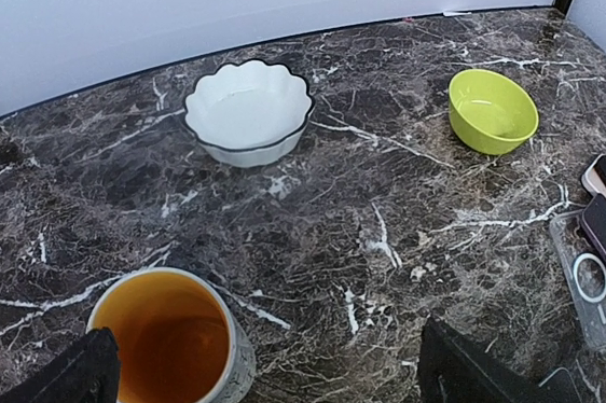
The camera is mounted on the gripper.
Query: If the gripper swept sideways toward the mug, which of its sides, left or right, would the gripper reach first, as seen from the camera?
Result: Right.
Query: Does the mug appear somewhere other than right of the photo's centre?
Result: Yes.
